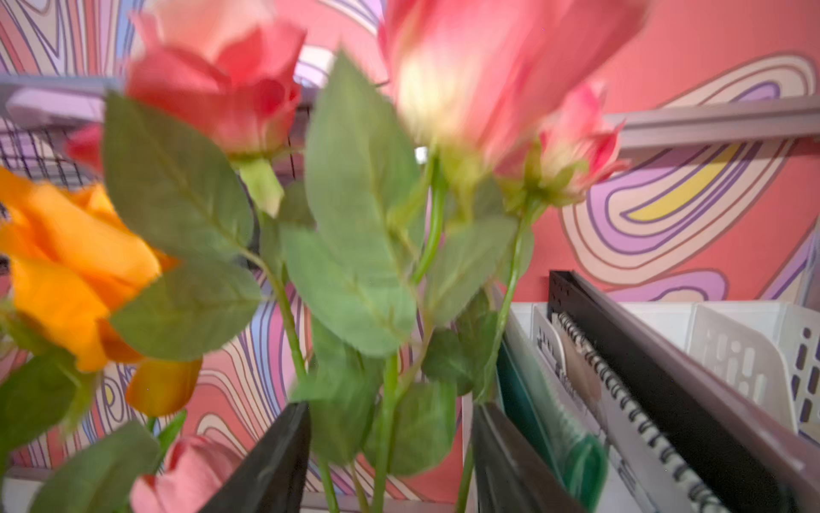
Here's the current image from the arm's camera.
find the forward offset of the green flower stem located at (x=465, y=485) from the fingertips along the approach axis I'd say 1.1 centimeters.
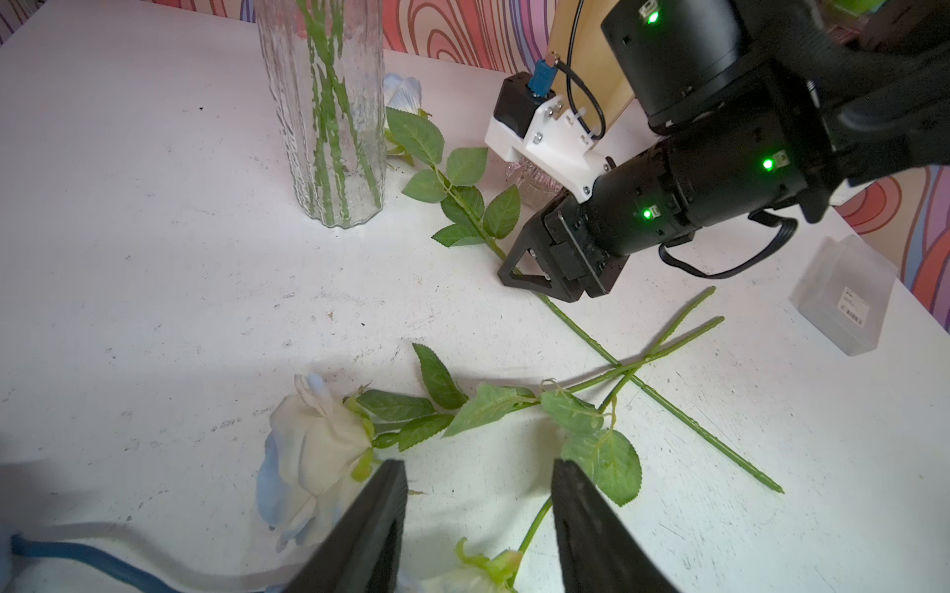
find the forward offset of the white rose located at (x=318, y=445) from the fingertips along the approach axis I'd say 4.9 centimeters.
